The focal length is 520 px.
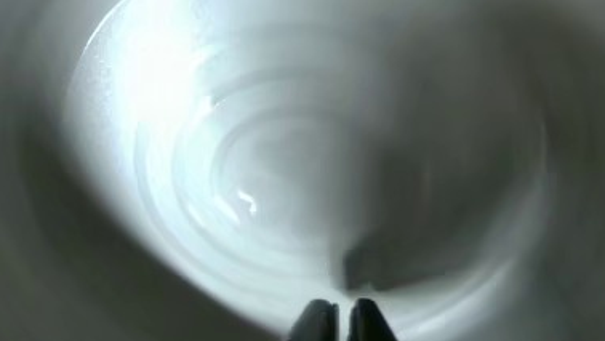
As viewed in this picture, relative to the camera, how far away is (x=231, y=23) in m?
0.109

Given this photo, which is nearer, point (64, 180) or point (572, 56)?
point (572, 56)

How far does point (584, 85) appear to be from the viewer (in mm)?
102

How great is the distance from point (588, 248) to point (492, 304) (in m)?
0.024

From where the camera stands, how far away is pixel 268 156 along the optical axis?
112 millimetres

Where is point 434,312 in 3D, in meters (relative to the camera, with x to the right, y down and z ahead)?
(0.029, 0.031, 0.114)

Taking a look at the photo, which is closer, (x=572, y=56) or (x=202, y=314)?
(x=572, y=56)

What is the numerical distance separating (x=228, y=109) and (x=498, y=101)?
57 millimetres

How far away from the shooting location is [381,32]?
10.4 cm

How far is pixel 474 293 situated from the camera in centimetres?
11.2

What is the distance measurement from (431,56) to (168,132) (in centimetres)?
5.8

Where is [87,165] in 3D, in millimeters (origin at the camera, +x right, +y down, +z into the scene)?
(-49, -1, 122)

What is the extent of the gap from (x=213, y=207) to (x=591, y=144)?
0.082 meters

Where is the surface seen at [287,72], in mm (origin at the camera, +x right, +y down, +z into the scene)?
(-3, -20, 108)

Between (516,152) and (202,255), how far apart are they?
0.239ft

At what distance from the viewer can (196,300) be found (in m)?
0.122

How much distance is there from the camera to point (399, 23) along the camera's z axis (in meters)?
0.103

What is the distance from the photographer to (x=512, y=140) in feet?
0.346

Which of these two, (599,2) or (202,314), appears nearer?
(599,2)

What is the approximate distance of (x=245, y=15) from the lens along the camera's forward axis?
108mm
